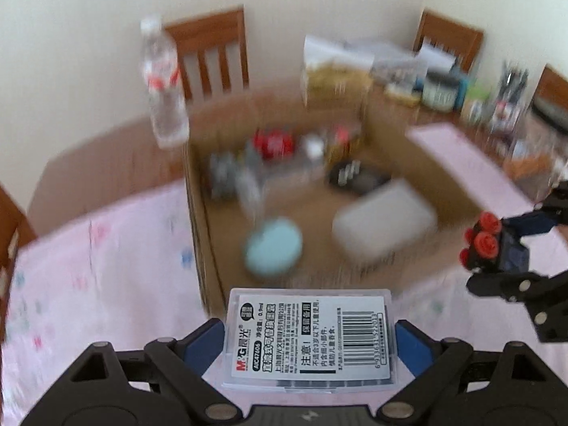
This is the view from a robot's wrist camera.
Between the white printed label at <334, 338> and the cardboard box at <220, 226>, the one that comes first in depth is the white printed label.
Judging from the image, the white printed label at <334, 338> is about 7.4 cm long.
